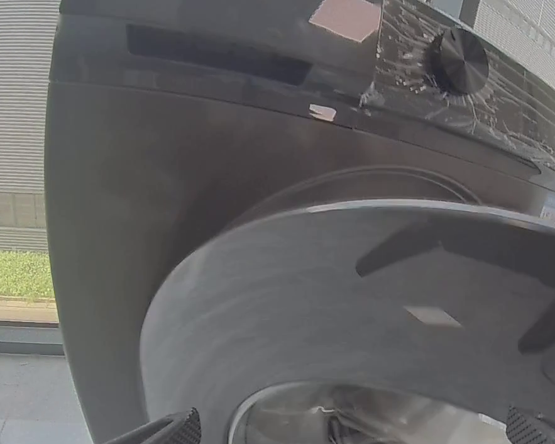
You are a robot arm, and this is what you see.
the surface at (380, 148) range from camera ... 24.9 cm
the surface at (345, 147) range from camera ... 24.2 cm
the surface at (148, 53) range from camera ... 19.0 cm
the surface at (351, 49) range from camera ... 21.2 cm
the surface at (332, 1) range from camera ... 20.3 cm
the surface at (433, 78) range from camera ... 23.3 cm
